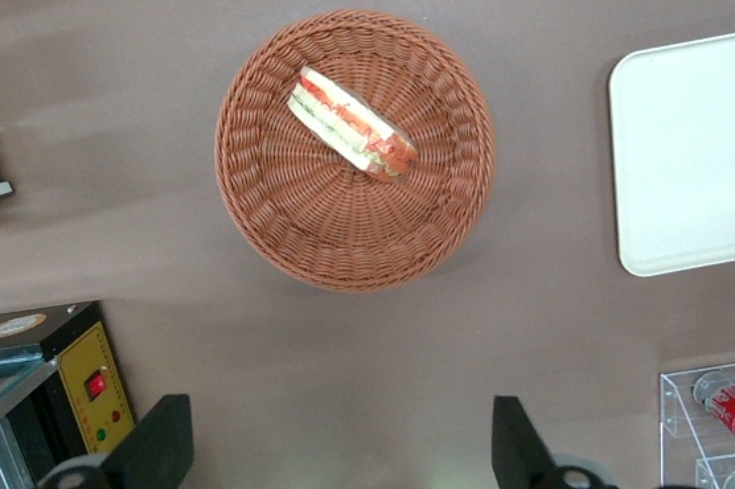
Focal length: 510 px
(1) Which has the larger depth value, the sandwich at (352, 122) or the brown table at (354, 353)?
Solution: The brown table
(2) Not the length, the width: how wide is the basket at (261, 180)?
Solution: Around 29.0 cm
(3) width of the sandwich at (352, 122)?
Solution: Around 5.0 cm
